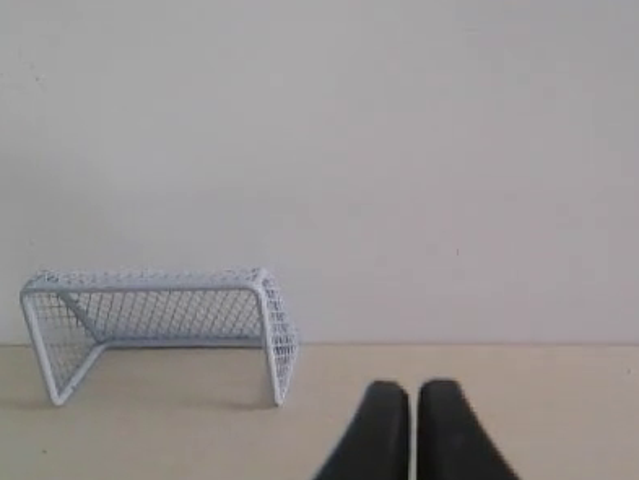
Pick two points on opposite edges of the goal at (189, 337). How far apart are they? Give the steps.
Real span ≈ 21.8 cm
Edges: (30, 337), (296, 337)
Span in the image = 296 − 30 = 266 px
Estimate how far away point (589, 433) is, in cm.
63.8
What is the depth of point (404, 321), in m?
0.737
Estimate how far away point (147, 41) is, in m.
0.620
